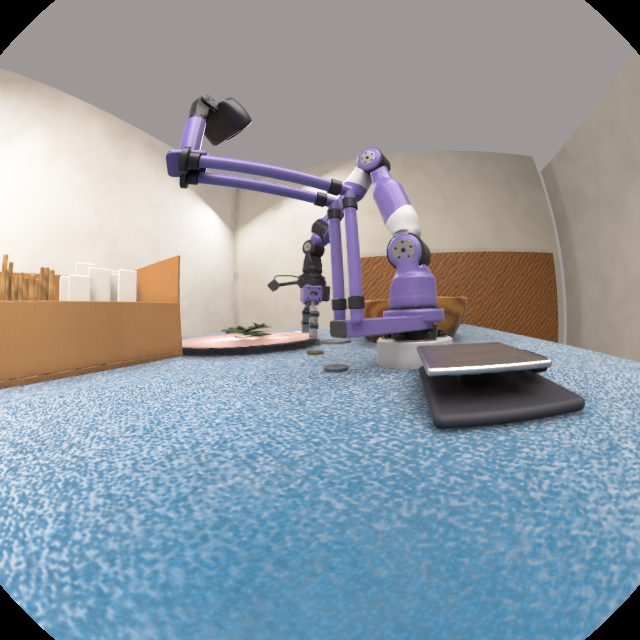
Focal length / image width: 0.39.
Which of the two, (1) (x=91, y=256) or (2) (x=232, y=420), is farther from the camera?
(1) (x=91, y=256)

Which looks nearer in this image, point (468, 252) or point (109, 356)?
point (109, 356)

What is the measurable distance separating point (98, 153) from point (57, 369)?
176.2 cm

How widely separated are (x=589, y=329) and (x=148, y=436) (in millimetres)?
2983

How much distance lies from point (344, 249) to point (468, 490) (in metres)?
2.294

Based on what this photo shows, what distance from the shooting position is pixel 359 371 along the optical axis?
1.349 feet

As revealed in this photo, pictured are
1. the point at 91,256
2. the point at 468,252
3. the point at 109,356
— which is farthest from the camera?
the point at 468,252

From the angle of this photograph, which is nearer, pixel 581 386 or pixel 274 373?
pixel 581 386

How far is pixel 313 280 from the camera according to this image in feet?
1.834

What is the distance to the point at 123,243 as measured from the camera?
1.337m

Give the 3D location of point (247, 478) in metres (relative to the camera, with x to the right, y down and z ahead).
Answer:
(-0.044, 0.097, 0.128)

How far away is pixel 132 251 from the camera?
55.96 inches

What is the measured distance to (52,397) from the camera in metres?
0.198

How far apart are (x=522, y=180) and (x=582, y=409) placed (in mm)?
2773

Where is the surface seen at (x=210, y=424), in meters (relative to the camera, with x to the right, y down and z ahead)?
(-0.103, 0.098, 0.206)

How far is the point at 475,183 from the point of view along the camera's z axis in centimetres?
182.6

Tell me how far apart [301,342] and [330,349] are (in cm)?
24.5

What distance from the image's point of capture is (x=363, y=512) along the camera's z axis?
96 millimetres

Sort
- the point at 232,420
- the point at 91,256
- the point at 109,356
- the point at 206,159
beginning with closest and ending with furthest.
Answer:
the point at 232,420 < the point at 206,159 < the point at 109,356 < the point at 91,256

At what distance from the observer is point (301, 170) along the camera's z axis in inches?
93.17

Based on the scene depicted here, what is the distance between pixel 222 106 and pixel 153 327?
53.1 cm

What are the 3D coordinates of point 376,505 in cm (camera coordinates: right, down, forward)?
(2.9, 9.4, 10.0)

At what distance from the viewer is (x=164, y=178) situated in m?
1.616
